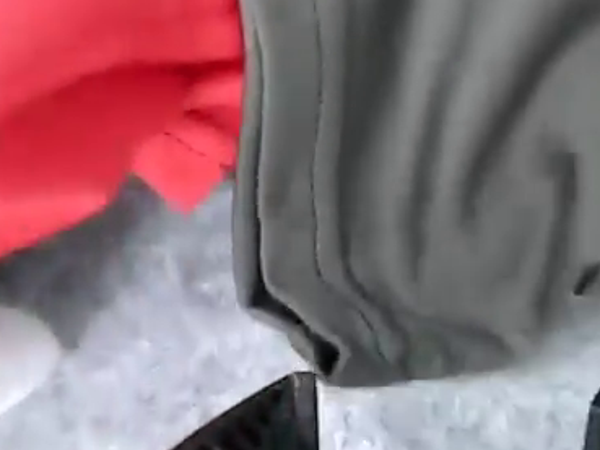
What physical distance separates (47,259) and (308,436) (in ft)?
0.255

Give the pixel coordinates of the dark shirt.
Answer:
[495, 135]

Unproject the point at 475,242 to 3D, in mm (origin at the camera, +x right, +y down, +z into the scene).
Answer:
(34, 3, 142)

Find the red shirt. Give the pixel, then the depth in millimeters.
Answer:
(7,72), 101 millimeters

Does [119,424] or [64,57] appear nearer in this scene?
[64,57]

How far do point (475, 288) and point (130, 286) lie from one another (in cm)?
7.5

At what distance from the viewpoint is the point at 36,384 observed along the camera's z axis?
15.9 centimetres

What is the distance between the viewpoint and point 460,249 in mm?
142

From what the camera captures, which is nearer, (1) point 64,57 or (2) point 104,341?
(1) point 64,57

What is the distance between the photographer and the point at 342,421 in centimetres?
16.5

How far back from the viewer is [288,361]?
0.165 metres

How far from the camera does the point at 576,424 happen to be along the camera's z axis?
15.9cm

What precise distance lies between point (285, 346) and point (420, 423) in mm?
35

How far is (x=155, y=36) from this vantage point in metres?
0.125

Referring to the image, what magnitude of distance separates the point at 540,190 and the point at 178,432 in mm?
97

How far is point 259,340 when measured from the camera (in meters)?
0.164

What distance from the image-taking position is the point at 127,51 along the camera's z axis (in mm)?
120

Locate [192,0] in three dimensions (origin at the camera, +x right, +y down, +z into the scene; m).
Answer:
(-0.018, -0.038, 0.132)
